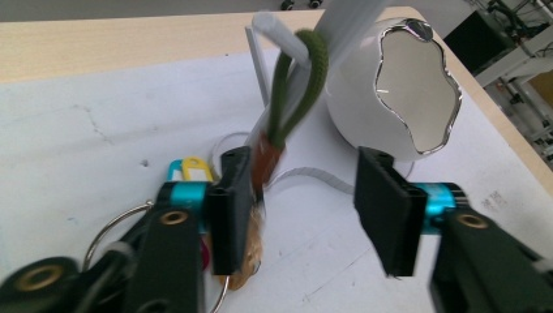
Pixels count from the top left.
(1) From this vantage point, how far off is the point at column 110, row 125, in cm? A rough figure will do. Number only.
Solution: 22
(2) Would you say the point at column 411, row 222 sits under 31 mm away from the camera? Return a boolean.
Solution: false
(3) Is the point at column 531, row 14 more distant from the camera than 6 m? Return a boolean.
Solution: false
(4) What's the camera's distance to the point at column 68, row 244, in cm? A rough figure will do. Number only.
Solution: 17
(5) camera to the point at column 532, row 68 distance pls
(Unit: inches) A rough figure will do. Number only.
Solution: 71
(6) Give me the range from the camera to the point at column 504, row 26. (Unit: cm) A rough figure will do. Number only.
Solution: 283
